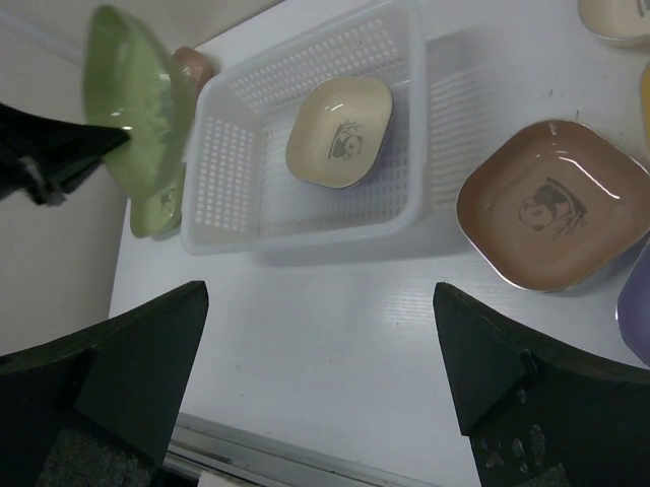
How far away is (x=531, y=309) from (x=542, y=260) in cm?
4.9

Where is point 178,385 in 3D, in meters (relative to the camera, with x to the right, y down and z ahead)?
(-0.048, 0.045, 0.122)

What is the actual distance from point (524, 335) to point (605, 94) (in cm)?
39.3

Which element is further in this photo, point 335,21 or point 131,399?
point 335,21

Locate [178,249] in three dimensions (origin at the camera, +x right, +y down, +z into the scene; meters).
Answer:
(-0.280, 0.015, 0.716)

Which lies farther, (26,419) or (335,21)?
(335,21)

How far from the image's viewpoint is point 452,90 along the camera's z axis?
471 mm

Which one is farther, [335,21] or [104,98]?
[335,21]

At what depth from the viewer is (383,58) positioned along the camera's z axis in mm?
484

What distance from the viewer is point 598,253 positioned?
0.351 metres

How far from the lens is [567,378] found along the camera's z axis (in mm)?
64

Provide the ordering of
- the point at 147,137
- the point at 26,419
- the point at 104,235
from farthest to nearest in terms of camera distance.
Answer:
1. the point at 104,235
2. the point at 147,137
3. the point at 26,419

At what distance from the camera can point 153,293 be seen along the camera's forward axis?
0.733m

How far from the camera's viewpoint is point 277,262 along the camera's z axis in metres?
0.573

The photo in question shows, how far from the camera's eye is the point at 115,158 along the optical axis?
15.77 inches

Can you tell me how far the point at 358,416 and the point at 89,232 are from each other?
710 mm

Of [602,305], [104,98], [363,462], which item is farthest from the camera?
[363,462]

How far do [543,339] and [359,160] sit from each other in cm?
43.8

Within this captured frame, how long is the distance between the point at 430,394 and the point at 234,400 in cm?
29.6

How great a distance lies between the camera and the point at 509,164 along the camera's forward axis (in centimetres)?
40.1

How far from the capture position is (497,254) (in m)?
0.392

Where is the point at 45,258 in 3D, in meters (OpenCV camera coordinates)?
(-0.570, 0.035, 0.778)

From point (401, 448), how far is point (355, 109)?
1.352 feet
